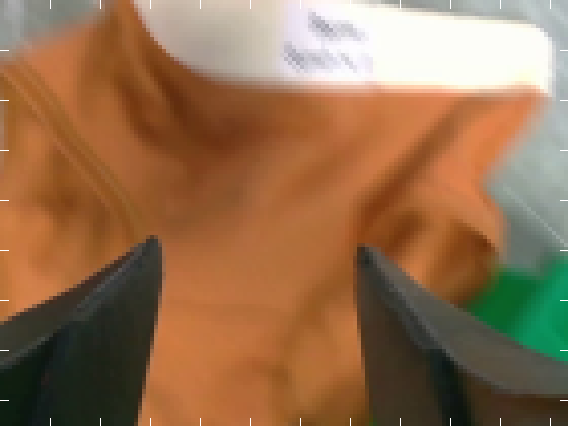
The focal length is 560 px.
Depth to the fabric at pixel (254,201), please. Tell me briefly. Around 24.3 centimetres.
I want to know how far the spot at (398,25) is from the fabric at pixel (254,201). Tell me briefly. I'd say 11.0 centimetres.
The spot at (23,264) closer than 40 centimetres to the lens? Yes
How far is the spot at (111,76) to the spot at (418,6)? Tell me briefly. About 15.1 centimetres, straight-line.
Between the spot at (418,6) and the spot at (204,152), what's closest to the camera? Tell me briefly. The spot at (204,152) is closest.
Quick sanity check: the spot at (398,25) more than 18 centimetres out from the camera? Yes
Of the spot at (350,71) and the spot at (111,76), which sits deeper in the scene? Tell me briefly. Probably the spot at (350,71).
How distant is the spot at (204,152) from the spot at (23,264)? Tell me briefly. Looks like 8.1 centimetres.
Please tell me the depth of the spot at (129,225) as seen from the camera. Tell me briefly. 22.3 centimetres.
